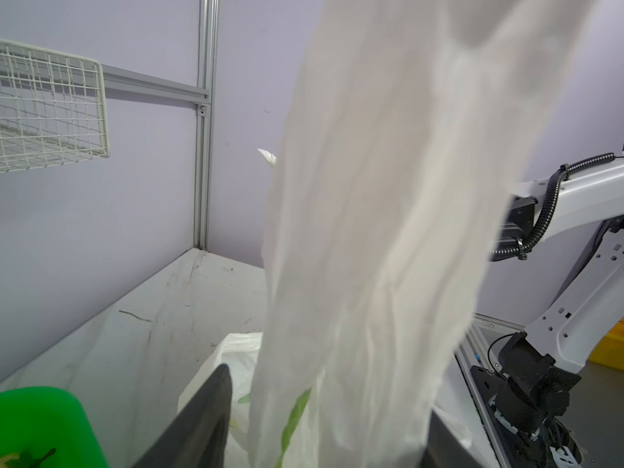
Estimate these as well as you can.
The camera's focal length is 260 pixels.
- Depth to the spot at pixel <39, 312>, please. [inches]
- approximately 15.9 inches
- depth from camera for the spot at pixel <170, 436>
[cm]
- approximately 6.4 centimeters
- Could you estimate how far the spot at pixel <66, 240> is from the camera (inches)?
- approximately 16.5 inches
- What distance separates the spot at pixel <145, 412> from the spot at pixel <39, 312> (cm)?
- approximately 22.8 centimeters
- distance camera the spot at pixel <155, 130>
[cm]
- approximately 54.4 centimeters
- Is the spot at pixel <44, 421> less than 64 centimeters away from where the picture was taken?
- yes
